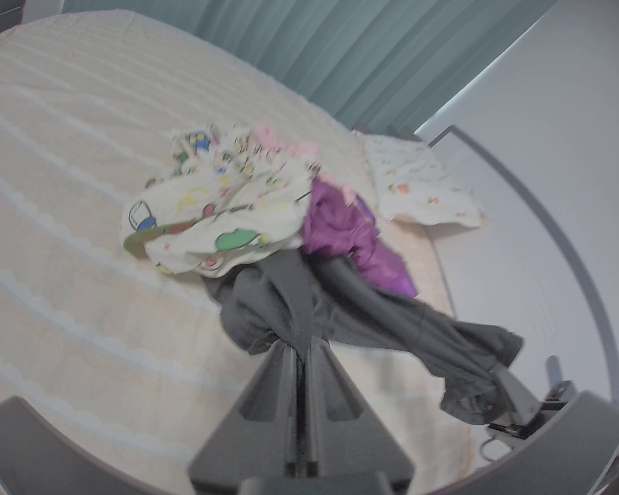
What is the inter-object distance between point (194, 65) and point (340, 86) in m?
0.989

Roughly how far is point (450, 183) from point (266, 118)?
2.316ft

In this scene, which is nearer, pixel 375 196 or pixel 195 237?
pixel 195 237

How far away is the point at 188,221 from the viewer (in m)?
0.173

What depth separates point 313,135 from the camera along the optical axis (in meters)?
0.664

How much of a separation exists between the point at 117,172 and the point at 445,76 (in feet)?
5.673

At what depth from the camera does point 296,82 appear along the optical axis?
110.2cm

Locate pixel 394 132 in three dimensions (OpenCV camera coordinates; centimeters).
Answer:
(60.9, -80.2, 127.0)

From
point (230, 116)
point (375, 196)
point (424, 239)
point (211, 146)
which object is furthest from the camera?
point (424, 239)

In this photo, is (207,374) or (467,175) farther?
(467,175)

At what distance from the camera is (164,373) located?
0.498 feet

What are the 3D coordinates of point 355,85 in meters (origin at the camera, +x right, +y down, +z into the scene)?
(0.312, -1.052, 1.101)

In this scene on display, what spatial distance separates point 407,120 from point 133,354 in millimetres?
1758

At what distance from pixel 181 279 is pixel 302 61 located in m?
1.437

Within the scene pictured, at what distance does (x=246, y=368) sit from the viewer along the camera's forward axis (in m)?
0.204

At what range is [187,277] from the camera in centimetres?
21.0

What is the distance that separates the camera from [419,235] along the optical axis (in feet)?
2.529

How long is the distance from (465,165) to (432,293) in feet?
2.088

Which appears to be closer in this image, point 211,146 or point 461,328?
point 461,328

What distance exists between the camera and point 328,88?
112.9 cm

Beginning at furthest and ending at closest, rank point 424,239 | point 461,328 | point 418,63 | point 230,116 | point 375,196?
point 418,63 → point 424,239 → point 375,196 → point 230,116 → point 461,328

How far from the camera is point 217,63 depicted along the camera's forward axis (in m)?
0.563

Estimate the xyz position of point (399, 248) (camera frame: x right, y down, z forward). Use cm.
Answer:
(27.1, 0.4, 59.6)
